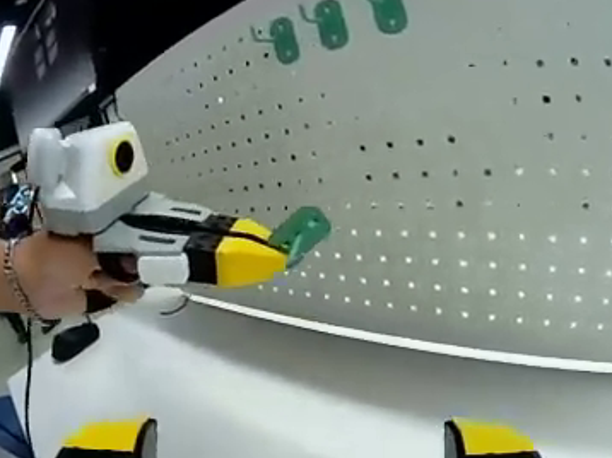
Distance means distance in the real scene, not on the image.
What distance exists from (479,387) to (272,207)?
0.276 metres

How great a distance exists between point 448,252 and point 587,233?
0.397 ft

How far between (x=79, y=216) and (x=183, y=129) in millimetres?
255

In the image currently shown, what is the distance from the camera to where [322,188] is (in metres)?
0.342

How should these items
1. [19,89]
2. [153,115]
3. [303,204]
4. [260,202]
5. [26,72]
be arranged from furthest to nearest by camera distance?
[19,89] → [26,72] → [153,115] → [260,202] → [303,204]

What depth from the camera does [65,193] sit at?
0.650 feet

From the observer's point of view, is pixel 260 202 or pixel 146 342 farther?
pixel 146 342

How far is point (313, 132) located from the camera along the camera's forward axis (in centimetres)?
32.3

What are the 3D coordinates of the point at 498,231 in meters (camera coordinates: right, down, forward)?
(0.152, 0.000, 0.257)

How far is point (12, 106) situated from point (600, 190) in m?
1.365

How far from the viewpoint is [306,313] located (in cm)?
42.7

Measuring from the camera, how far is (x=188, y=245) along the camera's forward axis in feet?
0.716

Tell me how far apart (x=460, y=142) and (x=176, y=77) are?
1.097ft

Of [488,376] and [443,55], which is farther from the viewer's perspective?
[488,376]

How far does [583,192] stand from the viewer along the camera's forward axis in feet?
0.669

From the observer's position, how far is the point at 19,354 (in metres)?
2.126

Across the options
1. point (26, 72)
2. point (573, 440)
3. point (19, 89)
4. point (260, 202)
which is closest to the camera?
point (573, 440)

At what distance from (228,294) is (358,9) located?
0.409 m

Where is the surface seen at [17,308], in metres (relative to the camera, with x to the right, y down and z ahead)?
(-0.226, 0.058, 0.213)

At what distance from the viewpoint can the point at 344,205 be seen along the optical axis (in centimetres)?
33.6

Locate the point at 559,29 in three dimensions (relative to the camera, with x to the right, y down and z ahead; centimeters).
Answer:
(17.1, -13.8, 17.1)

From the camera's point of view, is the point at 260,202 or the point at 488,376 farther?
the point at 260,202

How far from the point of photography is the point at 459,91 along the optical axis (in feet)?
0.772
